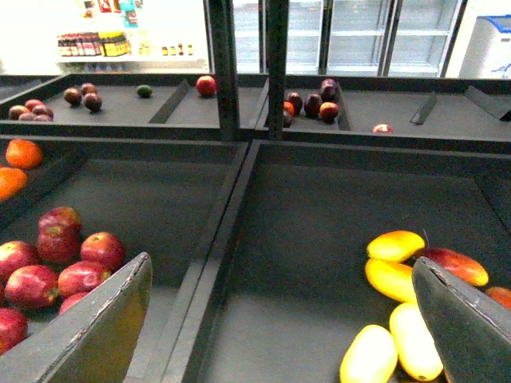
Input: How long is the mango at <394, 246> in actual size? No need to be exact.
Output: Estimated 107 mm.
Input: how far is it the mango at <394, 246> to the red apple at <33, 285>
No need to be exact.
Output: Estimated: 631 mm.
